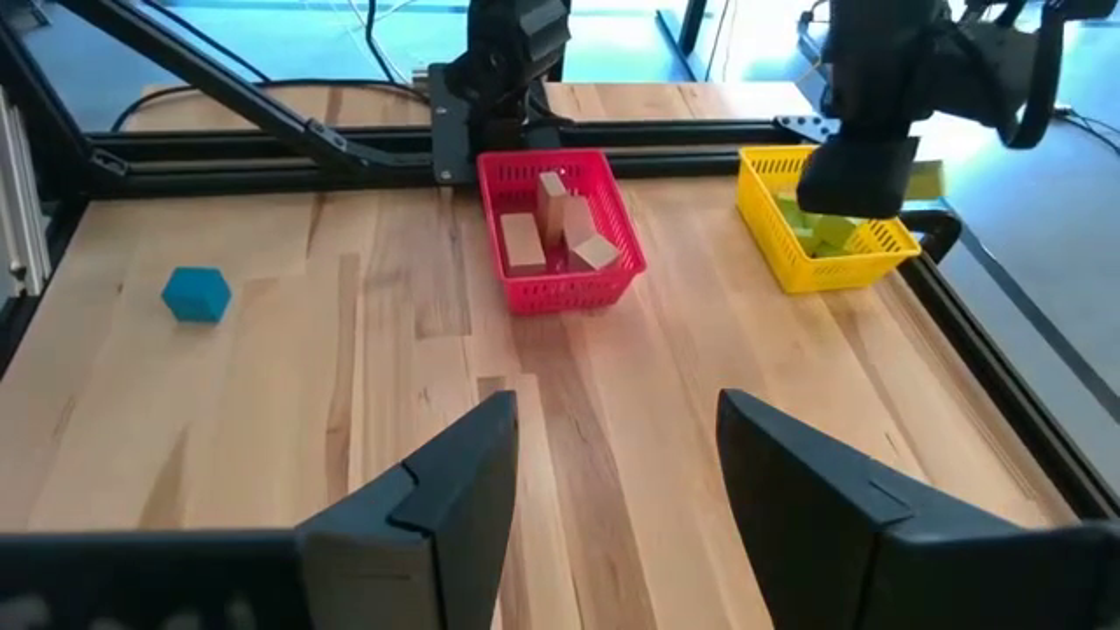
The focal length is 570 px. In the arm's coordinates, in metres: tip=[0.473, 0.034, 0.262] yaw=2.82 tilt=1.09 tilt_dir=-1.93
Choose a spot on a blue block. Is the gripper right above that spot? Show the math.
Blue block: at (196, 291)
Where the gripper would land: below the picture
Gap right in the picture: about -0.267 m
Gap up in the picture: about 0.225 m
Picture right, in the arm's axes = (cos(yaw), sin(yaw)) = (cos(2.82), sin(2.82)) = (-0.949, 0.316)
Picture up, in the arm's axes = (-sin(yaw), cos(yaw)) = (-0.316, -0.949)
Move = gap right * picture right + gap up * picture up = -0.267 * (-0.949, 0.316) + 0.225 * (-0.316, -0.949) = (0.182, -0.298) m
Target = tip + move = (0.473, 0.034) + (0.182, -0.298) = (0.655, -0.264) m
Length of the move = sqrt(0.182^2 + (-0.298)^2) = 0.349 m
Lined up (within 0.02 m)? 0.349 >= 0.02, so no
